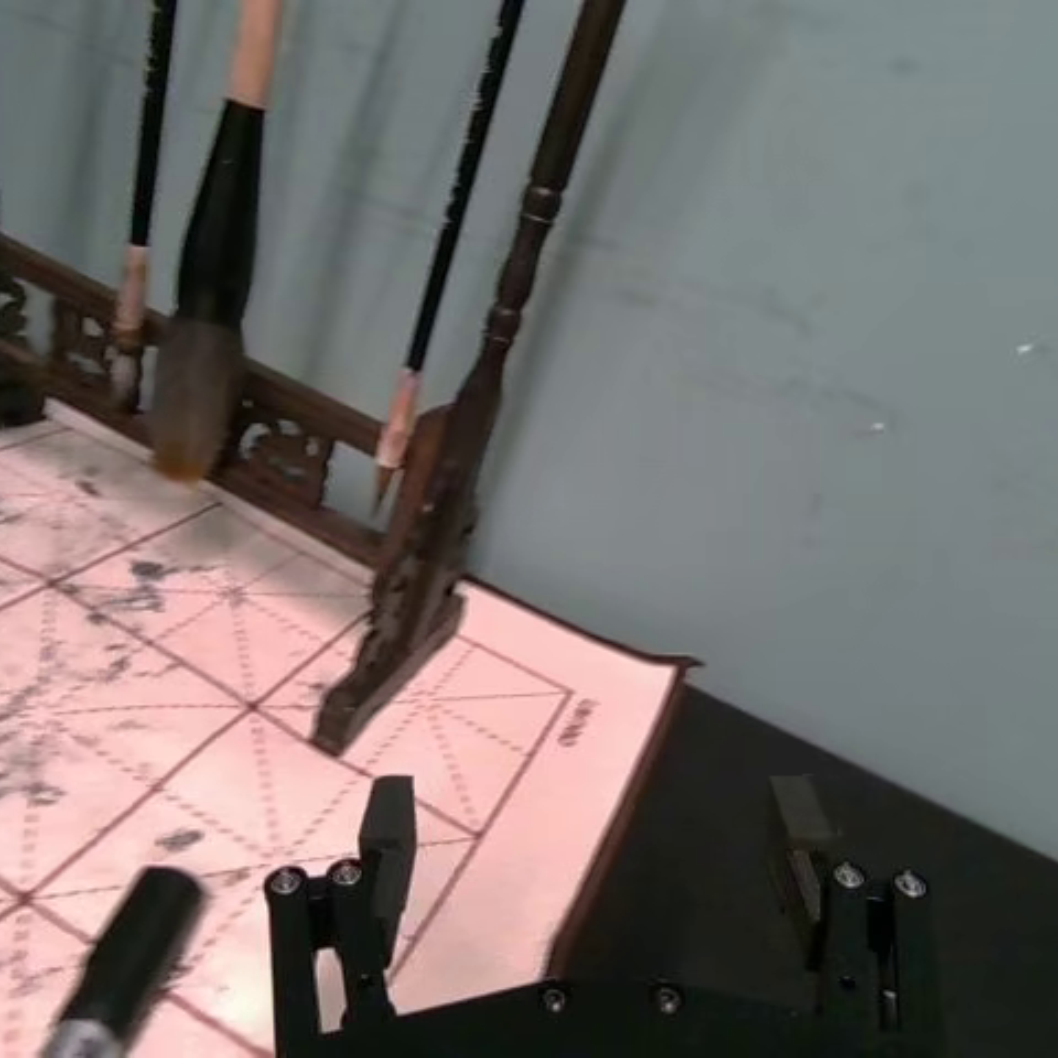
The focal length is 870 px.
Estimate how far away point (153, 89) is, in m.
0.29
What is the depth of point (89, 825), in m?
0.27
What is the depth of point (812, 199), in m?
0.35
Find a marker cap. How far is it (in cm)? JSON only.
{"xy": [124, 953], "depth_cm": 22.1}
